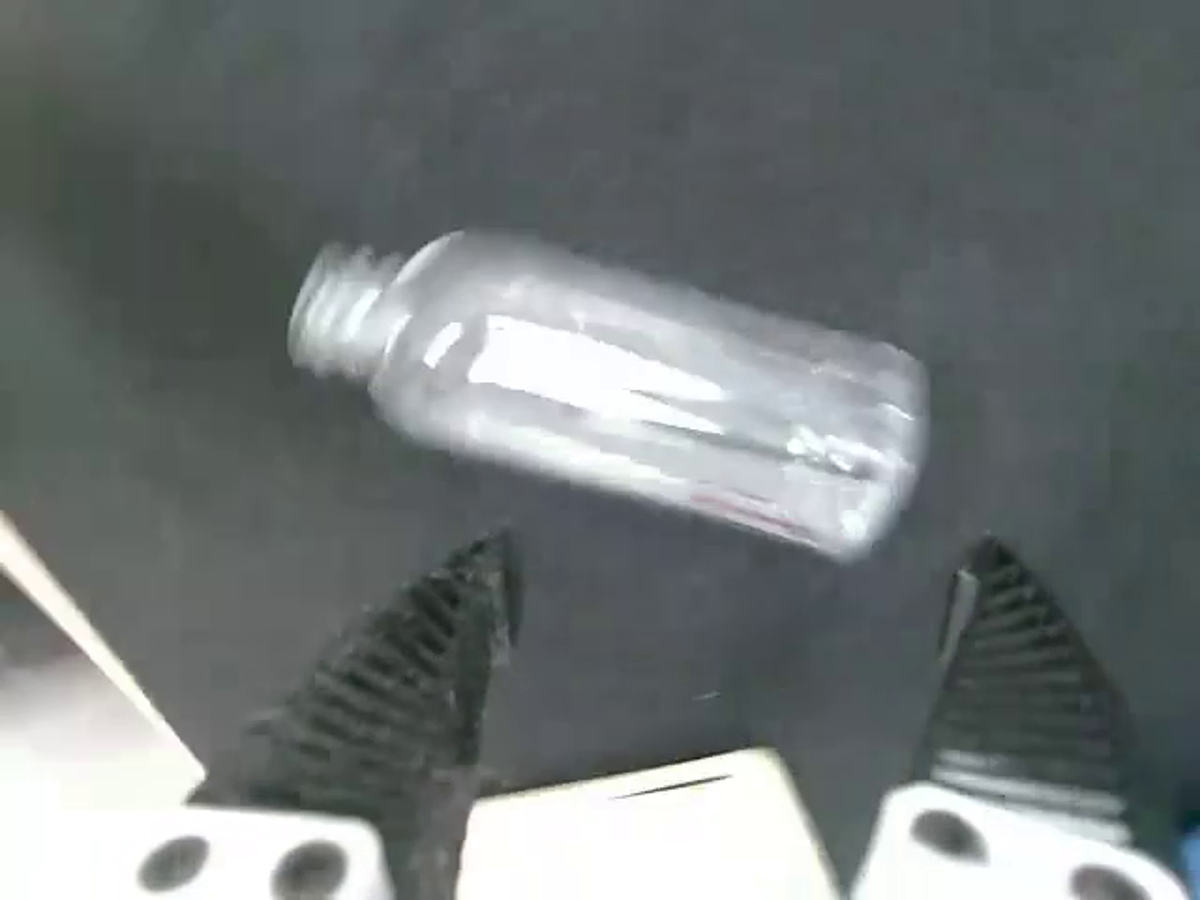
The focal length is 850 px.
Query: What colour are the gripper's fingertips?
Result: Black.
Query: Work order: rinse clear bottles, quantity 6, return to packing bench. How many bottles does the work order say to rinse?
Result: The work order says to rinse 6 bottles.
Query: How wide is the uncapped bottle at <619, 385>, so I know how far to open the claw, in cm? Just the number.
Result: 5.0
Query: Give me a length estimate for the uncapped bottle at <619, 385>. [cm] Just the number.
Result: 13.9
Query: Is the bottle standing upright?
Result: No, the bottle is lying on its side.
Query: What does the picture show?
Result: A clear, empty-looking bottle lies on its side on a dark surface, in front of a gripper's two ribbed black fingers.
